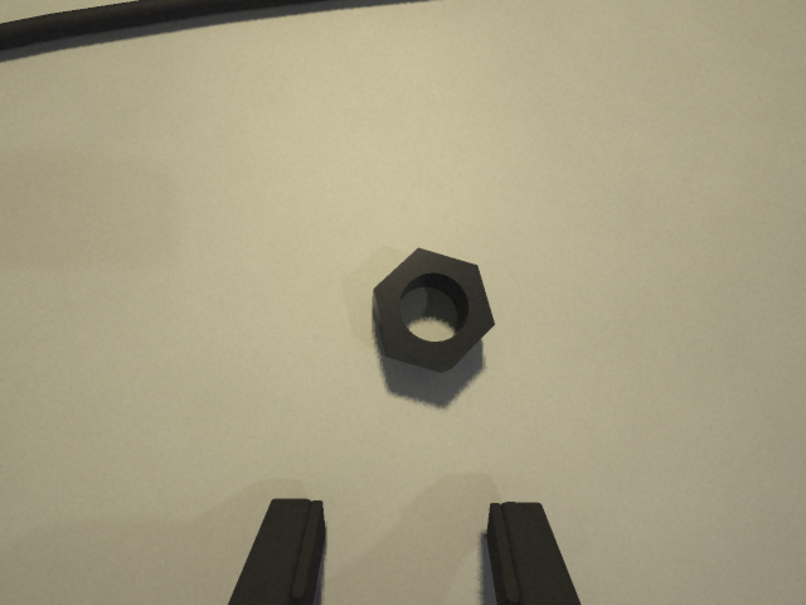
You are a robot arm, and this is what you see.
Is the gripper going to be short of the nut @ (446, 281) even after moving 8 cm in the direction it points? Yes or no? no
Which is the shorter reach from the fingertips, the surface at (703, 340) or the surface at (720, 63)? the surface at (703, 340)
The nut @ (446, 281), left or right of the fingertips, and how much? 0.9 cm to the right
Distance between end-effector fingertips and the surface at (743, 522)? 8.6 cm
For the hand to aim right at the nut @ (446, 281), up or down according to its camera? up
